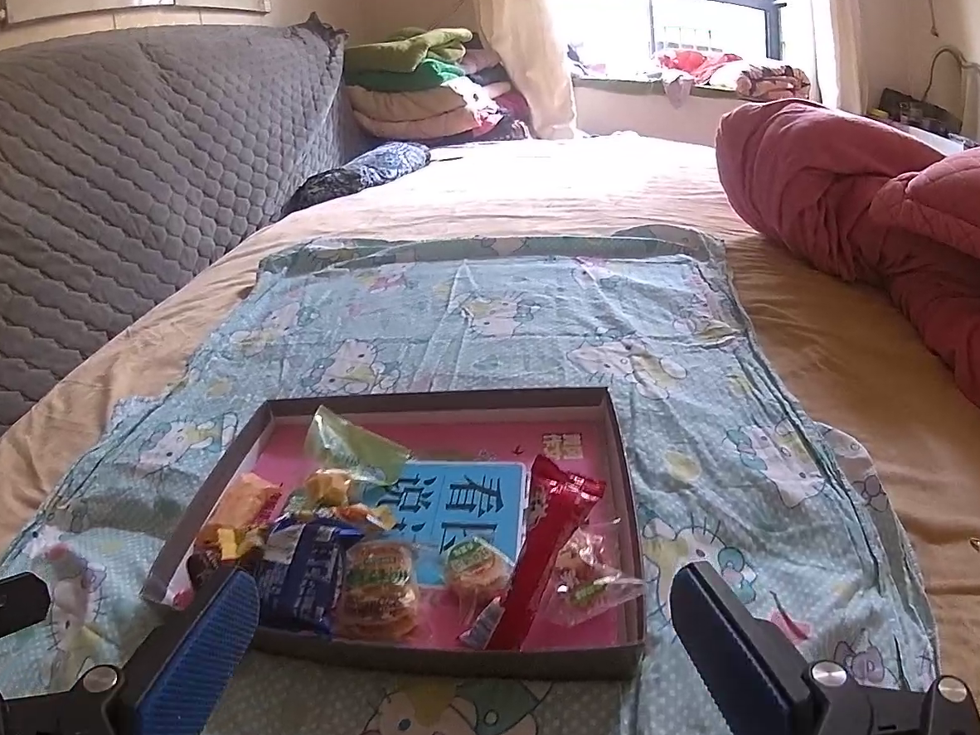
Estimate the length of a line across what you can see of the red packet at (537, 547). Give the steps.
Real size ≈ 9.9 cm
Edges: (492, 650), (571, 473)
Size in pixels = √((571 - 492)² + (650 - 473)²) = 194 px
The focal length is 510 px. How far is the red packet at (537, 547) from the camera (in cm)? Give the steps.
Distance = focal length × real size / size in pixels = 510 × 9.9 / 194 = 26.0 cm
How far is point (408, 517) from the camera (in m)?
0.343
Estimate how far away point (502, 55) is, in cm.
201.4
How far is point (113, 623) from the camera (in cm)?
26.3
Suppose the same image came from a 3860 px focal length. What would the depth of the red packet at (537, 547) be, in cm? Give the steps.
Distance = focal length × real size / size in pixels = 3860 × 9.9 / 194 = 197.0 cm
